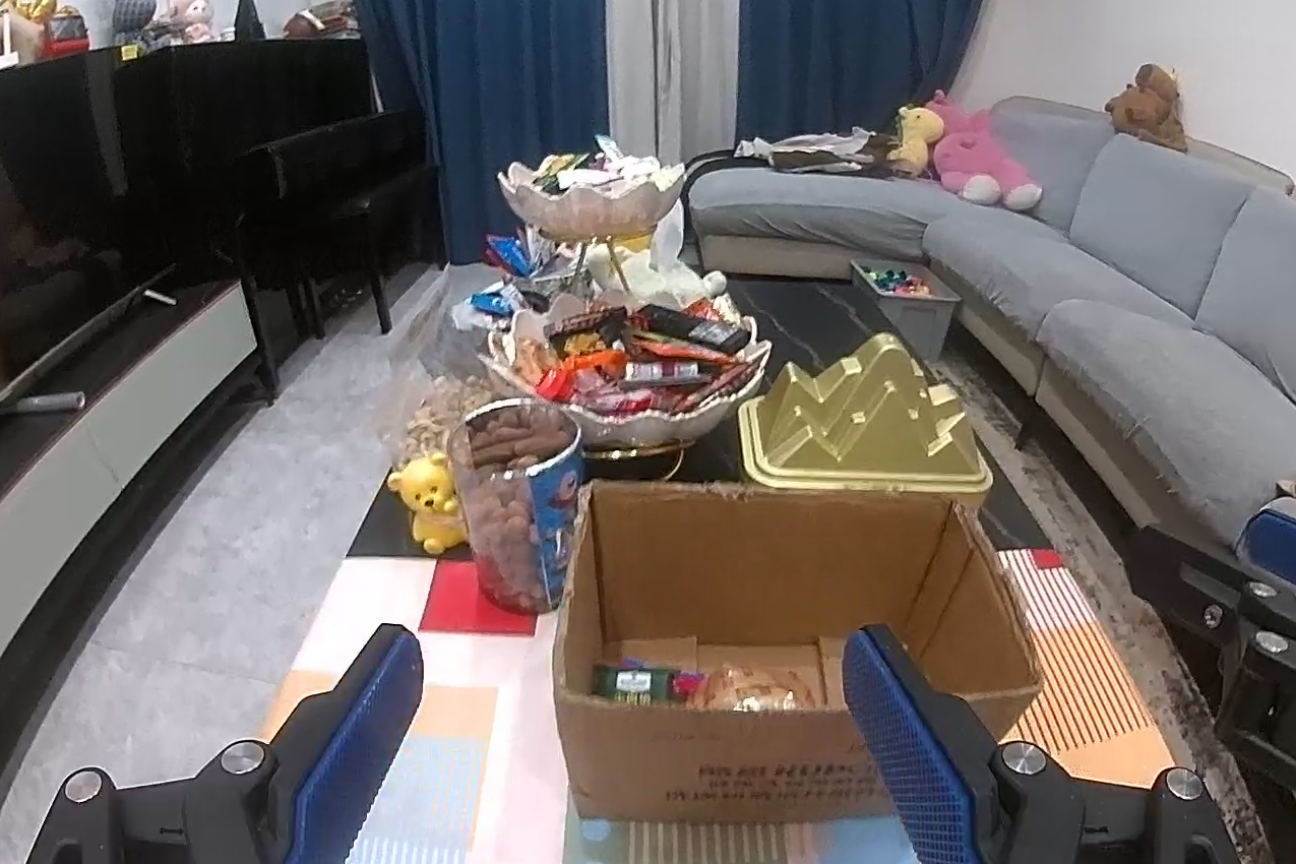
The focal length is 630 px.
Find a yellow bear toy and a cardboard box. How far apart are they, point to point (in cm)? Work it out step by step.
Yellow bear toy: pixel (422, 482), depth ≈ 50.7 cm
Cardboard box: pixel (681, 573), depth ≈ 39.6 cm
Gap in the image plane ≈ 21.5 cm
Depth gap = 50.7 − 39.6 = 11.1 cm
Straight-line distance = √(gap in the image plane² + depth gap²) = √(21.5² + 11.1²) = 24.2 cm
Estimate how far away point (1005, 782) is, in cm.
6.7
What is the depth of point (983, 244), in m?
1.410
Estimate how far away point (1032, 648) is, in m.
0.252
